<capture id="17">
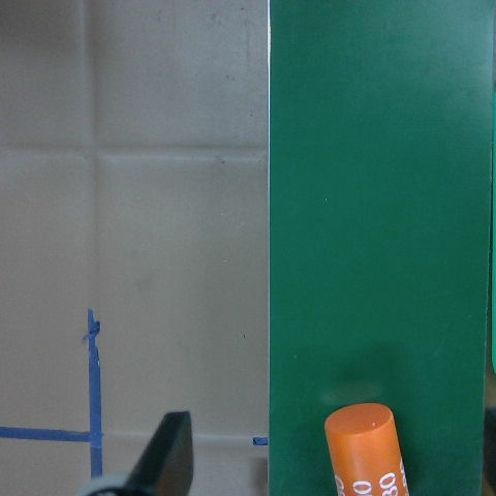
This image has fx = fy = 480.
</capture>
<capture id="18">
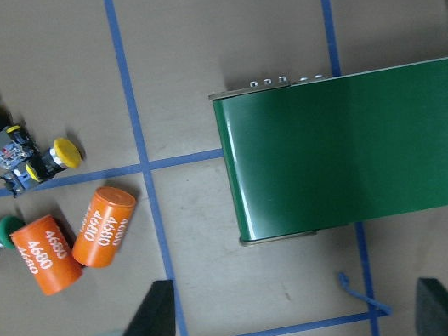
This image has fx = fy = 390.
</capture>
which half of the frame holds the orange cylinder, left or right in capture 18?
left
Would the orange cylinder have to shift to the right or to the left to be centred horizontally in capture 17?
left
